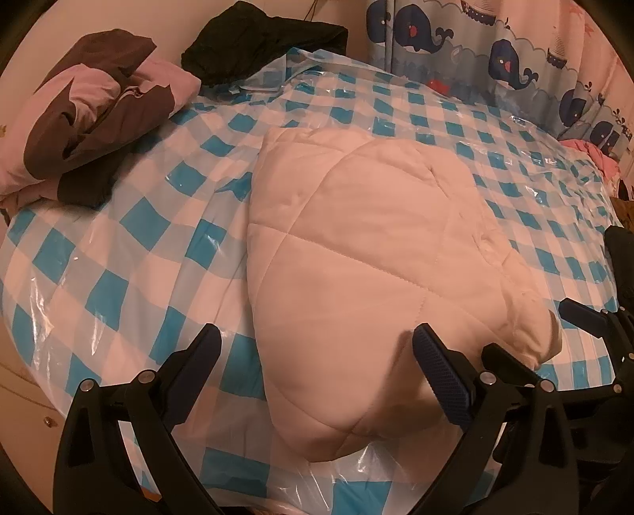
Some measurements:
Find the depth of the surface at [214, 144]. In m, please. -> The depth is 0.404 m.
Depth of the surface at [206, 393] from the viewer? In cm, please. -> Depth: 17.7 cm.
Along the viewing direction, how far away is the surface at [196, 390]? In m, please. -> The depth is 0.081 m.
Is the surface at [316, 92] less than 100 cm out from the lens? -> Yes.
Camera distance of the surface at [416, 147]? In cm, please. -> 20.6 cm.
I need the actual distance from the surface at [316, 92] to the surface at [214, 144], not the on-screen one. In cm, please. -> Approximately 33.8 cm.
